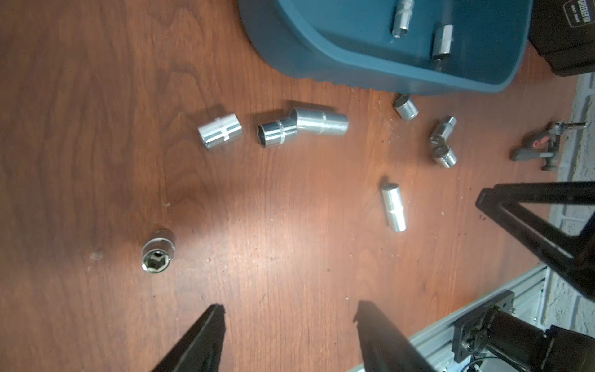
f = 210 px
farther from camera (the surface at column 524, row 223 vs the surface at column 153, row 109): surface at column 524, row 223
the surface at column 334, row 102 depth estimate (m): 0.182
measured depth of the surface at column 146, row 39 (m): 0.119
